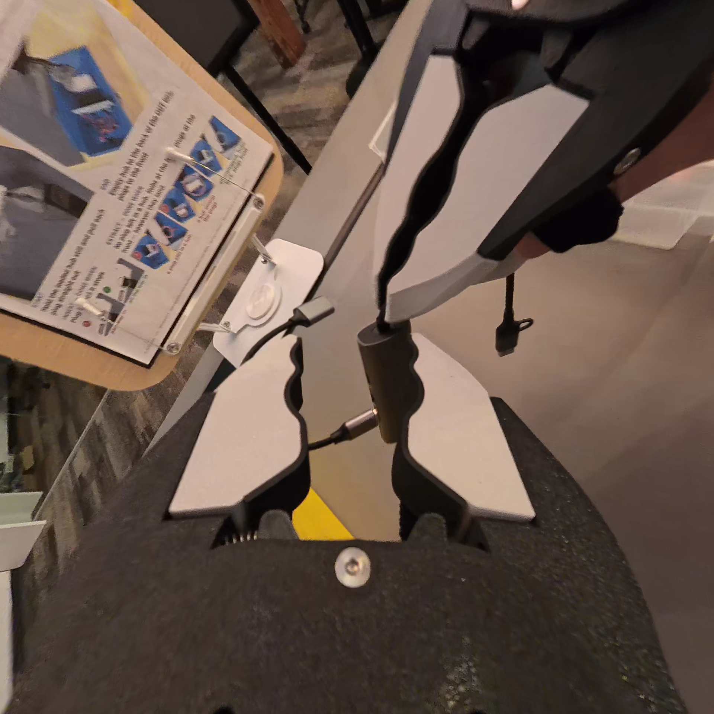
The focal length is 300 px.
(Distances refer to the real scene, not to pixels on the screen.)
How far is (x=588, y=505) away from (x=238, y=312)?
539 mm

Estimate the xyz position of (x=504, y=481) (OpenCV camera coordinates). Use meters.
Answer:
(0.033, 0.028, 0.068)

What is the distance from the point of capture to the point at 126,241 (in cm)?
30.6

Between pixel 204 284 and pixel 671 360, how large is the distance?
44.0 centimetres

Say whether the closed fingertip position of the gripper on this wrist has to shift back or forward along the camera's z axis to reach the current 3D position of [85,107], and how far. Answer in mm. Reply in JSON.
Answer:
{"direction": "forward", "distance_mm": 123}

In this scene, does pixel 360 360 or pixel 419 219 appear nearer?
pixel 419 219

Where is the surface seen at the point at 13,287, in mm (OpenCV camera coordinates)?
(-318, -65, 278)

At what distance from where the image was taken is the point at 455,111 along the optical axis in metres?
0.098

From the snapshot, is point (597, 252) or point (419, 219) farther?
point (597, 252)

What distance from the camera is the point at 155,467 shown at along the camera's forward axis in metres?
0.069

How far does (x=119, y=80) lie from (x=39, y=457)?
399.9cm

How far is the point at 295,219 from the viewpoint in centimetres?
53.6

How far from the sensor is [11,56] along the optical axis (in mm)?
241

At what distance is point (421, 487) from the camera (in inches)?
2.70

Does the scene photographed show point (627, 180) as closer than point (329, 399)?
Yes

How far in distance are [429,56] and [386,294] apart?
0.277 ft

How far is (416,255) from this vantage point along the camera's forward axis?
11.4cm

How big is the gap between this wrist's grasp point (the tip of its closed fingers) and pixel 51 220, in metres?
0.333

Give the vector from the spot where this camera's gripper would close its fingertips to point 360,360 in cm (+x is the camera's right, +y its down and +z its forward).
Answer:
(0.5, 1.3, 23.0)

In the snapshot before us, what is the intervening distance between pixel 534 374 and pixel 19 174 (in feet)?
1.598

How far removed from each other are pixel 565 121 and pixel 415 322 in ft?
0.910

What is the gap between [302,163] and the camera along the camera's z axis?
927 mm

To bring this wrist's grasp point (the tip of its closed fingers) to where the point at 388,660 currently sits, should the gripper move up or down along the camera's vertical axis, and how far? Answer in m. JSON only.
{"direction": "down", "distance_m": 0.049}

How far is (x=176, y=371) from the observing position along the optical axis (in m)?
1.995

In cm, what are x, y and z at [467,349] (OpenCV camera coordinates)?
(11.4, -0.8, 31.0)

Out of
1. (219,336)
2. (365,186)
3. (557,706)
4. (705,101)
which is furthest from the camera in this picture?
(219,336)

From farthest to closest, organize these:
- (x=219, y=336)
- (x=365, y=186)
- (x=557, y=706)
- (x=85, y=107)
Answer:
(x=219, y=336) → (x=365, y=186) → (x=85, y=107) → (x=557, y=706)
